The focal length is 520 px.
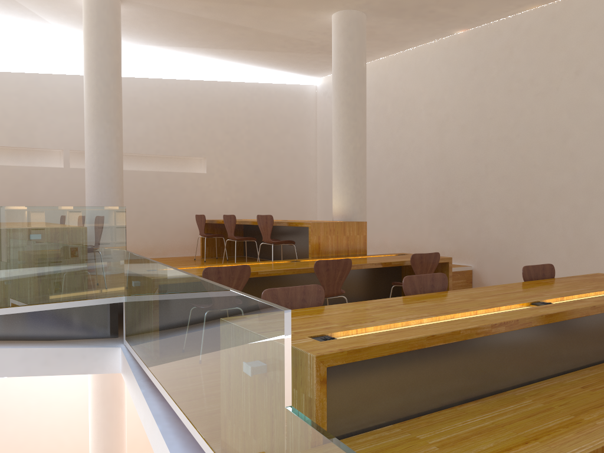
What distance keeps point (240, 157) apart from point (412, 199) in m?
3.10

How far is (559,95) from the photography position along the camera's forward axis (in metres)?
5.84

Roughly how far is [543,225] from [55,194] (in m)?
6.54

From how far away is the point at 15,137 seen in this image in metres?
7.26

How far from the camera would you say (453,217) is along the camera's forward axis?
715 cm

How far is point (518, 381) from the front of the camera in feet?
7.83

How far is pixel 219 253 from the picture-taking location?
836 cm

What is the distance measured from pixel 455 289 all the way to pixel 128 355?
13.7 ft

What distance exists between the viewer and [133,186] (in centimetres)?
813

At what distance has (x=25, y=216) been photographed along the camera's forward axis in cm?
404

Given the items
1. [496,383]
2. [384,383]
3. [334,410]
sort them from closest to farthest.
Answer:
[334,410] < [384,383] < [496,383]

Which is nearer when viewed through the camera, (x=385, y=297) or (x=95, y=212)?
(x=95, y=212)

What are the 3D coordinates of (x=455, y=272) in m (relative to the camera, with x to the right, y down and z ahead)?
(1.97, 0.59, 6.71)

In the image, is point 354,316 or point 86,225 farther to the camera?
point 86,225

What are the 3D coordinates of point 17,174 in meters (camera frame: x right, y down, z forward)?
(-3.96, -0.73, 7.28)

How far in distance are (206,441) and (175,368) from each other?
610mm

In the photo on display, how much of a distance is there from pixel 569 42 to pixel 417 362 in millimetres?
5118

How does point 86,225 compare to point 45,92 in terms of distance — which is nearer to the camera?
point 86,225

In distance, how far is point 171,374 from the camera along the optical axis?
3061mm

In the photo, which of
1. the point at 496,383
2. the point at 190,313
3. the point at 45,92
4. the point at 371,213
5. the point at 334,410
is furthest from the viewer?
the point at 371,213

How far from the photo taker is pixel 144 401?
3566mm

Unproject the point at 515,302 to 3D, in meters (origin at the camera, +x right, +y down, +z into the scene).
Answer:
(1.14, 0.40, 2.79)

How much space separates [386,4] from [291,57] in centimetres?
251
